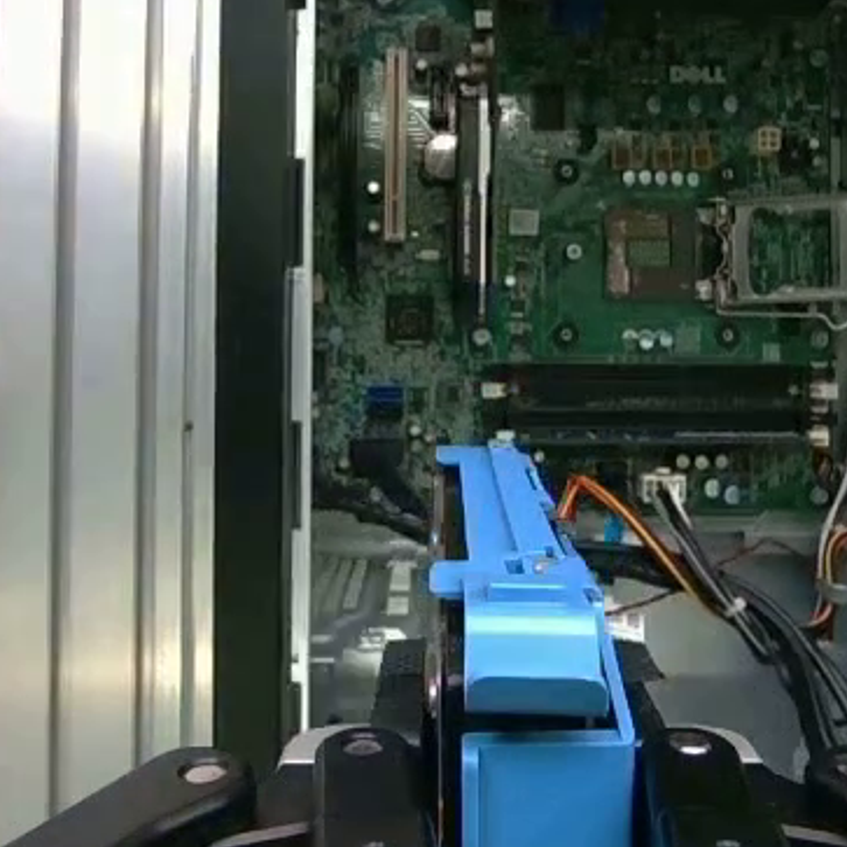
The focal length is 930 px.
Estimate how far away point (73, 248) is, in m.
0.436
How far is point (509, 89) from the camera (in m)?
0.424
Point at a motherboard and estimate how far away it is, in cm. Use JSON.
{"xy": [586, 236], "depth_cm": 42.3}
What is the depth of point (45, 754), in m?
0.428
